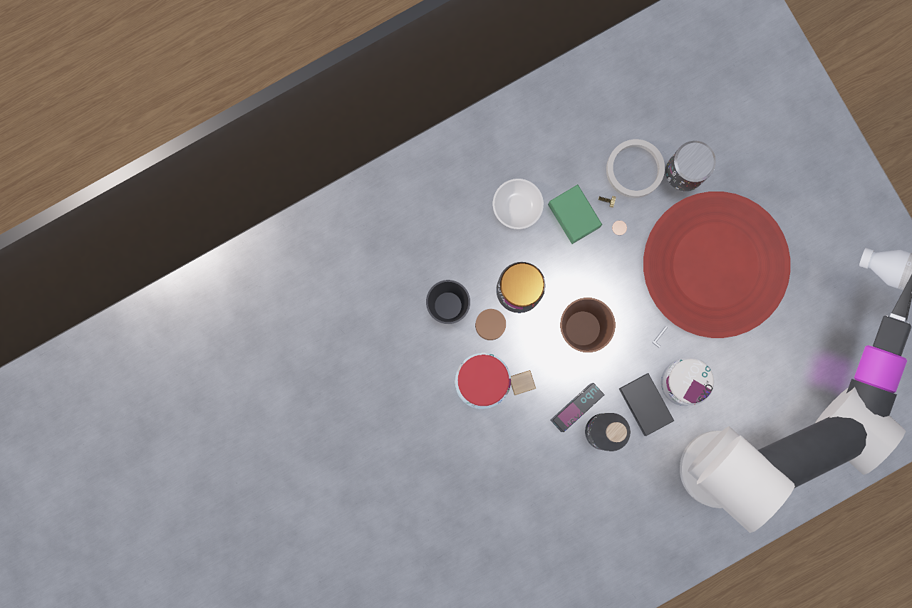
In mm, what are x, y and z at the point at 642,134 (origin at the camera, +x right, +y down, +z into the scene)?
(308, -279, 2933)

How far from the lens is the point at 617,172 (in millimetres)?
2929

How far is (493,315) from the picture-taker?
9.427 feet

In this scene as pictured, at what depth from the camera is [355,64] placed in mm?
2786

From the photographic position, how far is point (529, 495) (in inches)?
113.87

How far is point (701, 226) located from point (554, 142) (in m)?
0.278

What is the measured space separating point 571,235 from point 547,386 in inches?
9.86

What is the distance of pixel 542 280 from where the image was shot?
2792mm

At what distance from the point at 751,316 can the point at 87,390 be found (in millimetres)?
1090

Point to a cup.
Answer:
(588, 325)

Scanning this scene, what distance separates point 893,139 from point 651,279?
1.120 meters

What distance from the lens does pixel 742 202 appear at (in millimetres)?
2910

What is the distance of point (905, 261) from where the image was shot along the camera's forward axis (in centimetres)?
270.4

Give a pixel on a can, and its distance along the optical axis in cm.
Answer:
[690, 166], 280.7 cm

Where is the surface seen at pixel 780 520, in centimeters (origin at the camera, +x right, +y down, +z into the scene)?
(52.8, 35.3, 289.2)

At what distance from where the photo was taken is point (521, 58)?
353.8 centimetres
